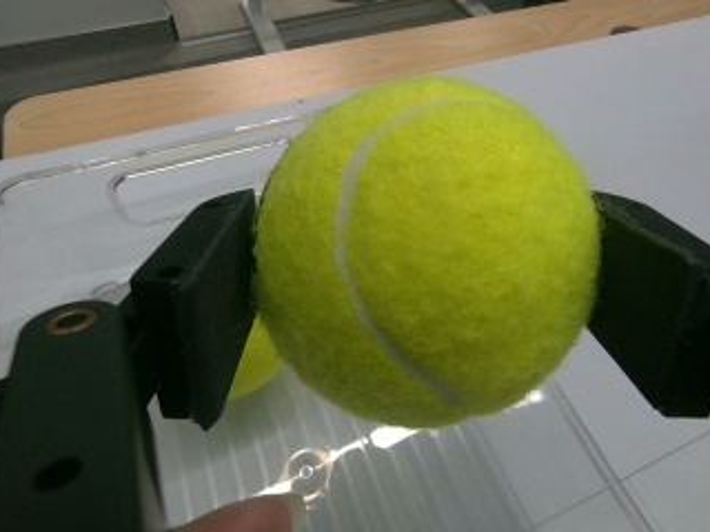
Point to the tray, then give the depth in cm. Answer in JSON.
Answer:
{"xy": [438, 475], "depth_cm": 19.8}

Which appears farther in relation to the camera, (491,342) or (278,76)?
(278,76)

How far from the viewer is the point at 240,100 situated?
1.255 ft

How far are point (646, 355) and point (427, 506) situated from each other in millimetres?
136

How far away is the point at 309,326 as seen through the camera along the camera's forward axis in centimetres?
8.8

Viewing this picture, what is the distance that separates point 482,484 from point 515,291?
0.147m

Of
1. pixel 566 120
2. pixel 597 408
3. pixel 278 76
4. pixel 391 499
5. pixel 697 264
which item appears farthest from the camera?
pixel 278 76

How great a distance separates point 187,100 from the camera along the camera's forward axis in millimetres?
382

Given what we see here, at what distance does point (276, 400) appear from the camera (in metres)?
0.217

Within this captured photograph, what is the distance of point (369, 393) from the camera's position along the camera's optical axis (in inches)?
3.50

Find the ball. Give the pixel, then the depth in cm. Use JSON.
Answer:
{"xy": [427, 249], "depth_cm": 7.8}

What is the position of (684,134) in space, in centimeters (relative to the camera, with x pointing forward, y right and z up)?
(33.7, 24.2, 9.7)

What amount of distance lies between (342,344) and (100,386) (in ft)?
0.124

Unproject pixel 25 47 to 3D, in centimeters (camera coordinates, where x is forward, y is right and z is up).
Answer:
(162.6, -106.6, 71.0)

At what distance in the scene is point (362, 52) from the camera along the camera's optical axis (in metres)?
0.427

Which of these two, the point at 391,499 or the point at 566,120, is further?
the point at 566,120

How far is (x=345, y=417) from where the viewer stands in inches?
8.37

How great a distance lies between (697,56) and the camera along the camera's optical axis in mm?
400

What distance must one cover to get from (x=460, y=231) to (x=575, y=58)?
0.396 metres
